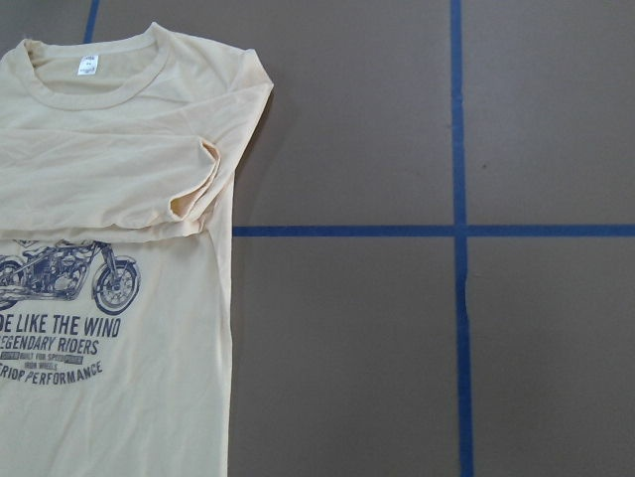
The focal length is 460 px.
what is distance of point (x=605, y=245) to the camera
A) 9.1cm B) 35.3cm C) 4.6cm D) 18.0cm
B)
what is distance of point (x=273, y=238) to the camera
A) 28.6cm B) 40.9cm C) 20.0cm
B)
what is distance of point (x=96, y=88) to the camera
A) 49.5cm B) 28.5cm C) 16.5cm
A)
